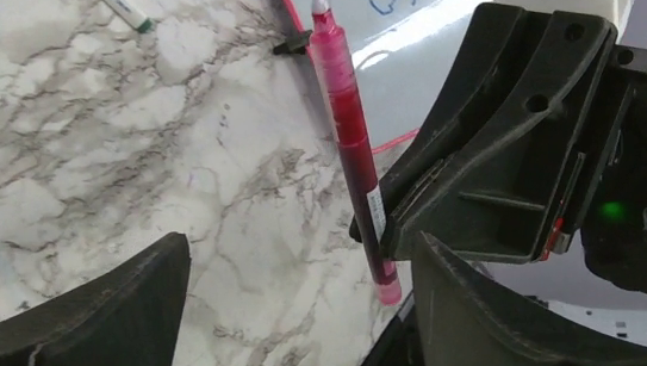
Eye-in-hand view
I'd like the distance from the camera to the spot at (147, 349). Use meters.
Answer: 0.110 m.
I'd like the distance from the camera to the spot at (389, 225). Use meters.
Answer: 0.169 m.
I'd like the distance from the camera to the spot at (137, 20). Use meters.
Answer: 0.376 m.
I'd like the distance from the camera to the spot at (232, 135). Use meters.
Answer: 0.437 m.
